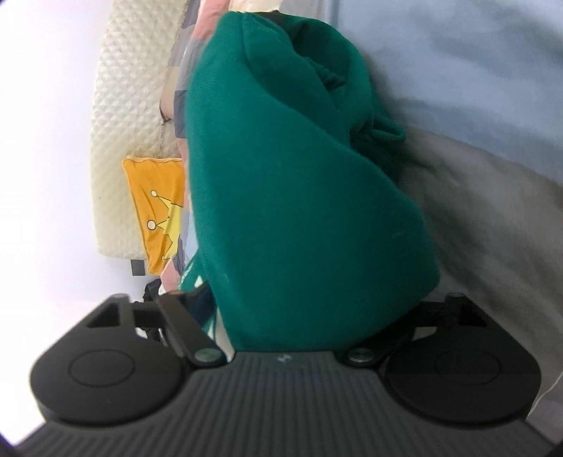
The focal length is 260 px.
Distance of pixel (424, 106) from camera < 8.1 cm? no
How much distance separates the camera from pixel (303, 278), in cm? 6.9 cm
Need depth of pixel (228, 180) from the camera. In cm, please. 7.4 cm
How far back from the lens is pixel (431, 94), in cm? 10.6 cm
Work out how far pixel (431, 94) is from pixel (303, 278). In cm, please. 11.1 cm
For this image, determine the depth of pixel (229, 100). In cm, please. 7.5 cm
